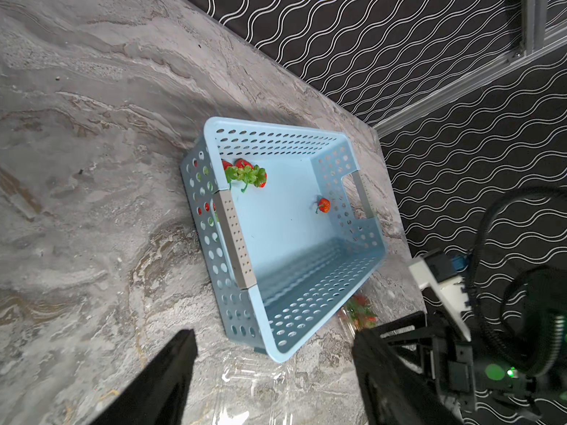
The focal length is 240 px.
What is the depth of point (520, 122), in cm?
62.6
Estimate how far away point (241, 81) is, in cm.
39.3
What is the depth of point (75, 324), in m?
0.18
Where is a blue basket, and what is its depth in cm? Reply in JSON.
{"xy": [291, 259], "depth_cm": 36.4}
